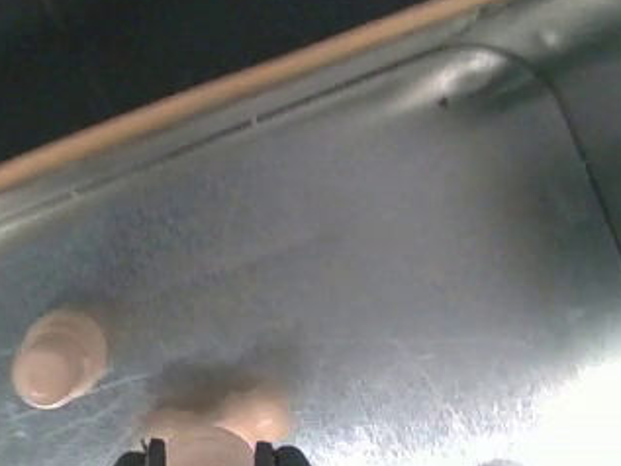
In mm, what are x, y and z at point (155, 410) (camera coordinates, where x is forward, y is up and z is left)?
(150, -35, 31)

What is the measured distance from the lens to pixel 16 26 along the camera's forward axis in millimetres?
150

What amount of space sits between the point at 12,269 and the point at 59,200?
0.017 meters

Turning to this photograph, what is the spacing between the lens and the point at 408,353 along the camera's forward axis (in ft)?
0.514

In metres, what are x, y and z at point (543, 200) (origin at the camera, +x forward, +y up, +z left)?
(0.160, 0.006, -0.045)

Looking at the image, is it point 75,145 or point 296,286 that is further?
point 296,286

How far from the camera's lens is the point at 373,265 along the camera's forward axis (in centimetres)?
15.6

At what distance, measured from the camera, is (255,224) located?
15.2cm

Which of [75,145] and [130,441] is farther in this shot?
[130,441]

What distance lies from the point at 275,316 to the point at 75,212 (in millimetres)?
45

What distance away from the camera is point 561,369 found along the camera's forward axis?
0.528ft

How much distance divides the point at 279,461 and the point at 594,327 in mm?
96

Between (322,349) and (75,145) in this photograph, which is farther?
(322,349)

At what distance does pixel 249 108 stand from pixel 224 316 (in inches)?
1.61

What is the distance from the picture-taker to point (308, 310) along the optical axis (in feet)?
0.505

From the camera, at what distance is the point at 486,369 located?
0.159 metres

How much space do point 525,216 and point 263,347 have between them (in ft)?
0.190

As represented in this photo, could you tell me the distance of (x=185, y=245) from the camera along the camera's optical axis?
0.494 ft

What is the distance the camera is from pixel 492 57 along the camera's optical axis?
0.519ft

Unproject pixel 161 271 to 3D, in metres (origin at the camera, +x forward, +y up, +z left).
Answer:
(0.150, -0.008, 0.029)

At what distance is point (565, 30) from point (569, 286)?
0.050 meters
